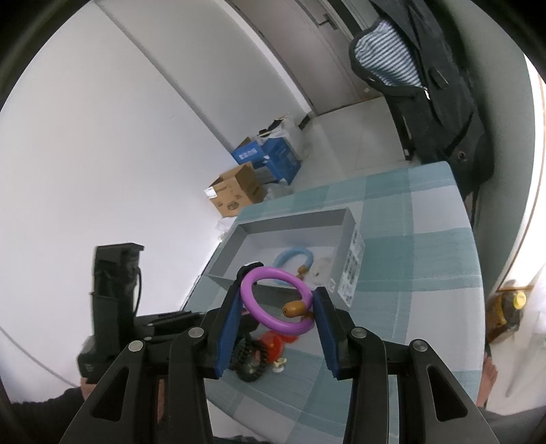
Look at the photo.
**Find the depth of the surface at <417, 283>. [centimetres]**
17 cm

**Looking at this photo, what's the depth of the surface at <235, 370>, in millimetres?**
214 mm

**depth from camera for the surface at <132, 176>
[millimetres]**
865 mm

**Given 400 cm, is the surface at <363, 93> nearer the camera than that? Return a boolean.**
true

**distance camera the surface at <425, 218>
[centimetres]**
21 cm

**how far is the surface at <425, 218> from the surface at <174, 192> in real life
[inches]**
46 in

